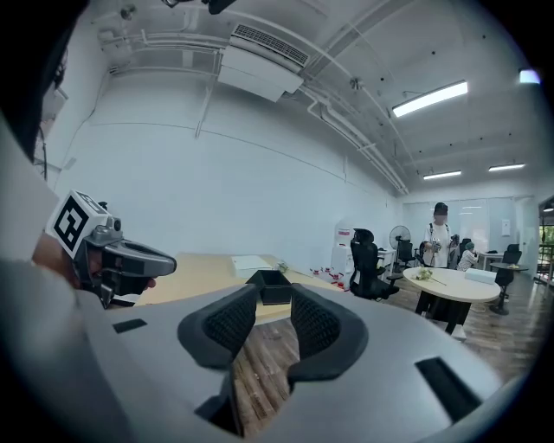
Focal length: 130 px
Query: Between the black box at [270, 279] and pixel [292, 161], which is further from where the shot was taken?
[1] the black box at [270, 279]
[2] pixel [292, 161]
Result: 2
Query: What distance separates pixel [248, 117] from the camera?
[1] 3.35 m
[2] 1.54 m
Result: 2
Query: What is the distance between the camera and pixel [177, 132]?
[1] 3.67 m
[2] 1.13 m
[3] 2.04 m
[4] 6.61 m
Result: 2
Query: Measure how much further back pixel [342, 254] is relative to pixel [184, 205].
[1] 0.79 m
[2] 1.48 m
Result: 1
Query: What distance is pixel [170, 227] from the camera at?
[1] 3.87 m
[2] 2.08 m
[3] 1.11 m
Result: 3
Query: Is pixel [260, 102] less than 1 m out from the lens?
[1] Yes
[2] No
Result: 2
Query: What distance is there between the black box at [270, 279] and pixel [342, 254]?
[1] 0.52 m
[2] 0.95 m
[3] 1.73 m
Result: 3
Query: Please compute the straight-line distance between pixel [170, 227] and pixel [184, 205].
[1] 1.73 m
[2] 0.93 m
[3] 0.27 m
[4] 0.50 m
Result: 3
